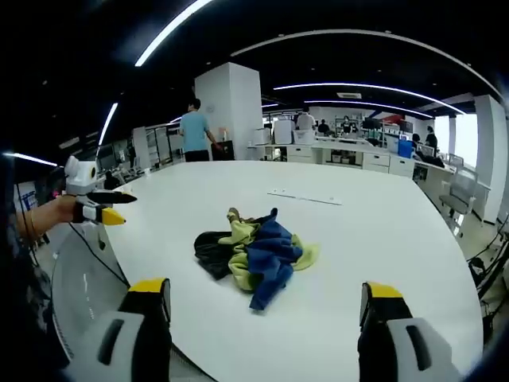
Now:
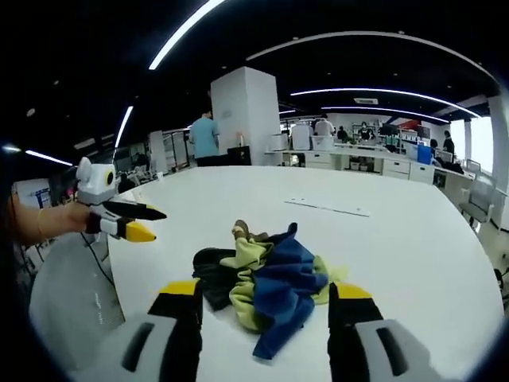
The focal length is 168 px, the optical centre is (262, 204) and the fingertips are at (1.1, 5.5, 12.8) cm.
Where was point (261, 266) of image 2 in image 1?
[251, 241]
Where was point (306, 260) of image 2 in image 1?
[285, 236]
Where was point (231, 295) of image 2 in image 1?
[230, 264]
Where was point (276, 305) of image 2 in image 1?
[264, 267]
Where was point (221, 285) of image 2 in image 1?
[221, 258]
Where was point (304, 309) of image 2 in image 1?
[284, 273]
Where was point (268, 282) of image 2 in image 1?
[257, 252]
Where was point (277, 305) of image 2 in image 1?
[265, 267]
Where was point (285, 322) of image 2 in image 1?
[272, 280]
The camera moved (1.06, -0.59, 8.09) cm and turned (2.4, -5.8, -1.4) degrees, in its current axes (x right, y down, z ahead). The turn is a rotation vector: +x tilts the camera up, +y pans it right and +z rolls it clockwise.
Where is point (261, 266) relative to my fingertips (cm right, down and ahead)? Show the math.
Same point in image 1: (251, 241)
Lens distortion: too large to triangulate
Depth ≈ 23.1 cm
Right of the camera ≈ -0.1 cm
Down from the camera ≈ 9.0 cm
From the fingertips = (right, down, depth) − fingertips = (-0.1, 9.0, 23.1) − (1.1, 5.5, 12.8) = (-1.2, 3.5, 10.3) cm
Would the fingertips close on that exact spot? no
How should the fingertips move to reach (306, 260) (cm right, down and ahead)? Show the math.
Same point in image 1: (285, 236)
Lens distortion: too large to triangulate
Depth ≈ 24.3 cm
Right of the camera ≈ 6.8 cm
Down from the camera ≈ 8.7 cm
From the fingertips = (right, down, depth) − fingertips = (6.8, 8.7, 24.3) − (1.1, 5.5, 12.8) = (5.7, 3.2, 11.5) cm
Would the fingertips close on that exact spot? no
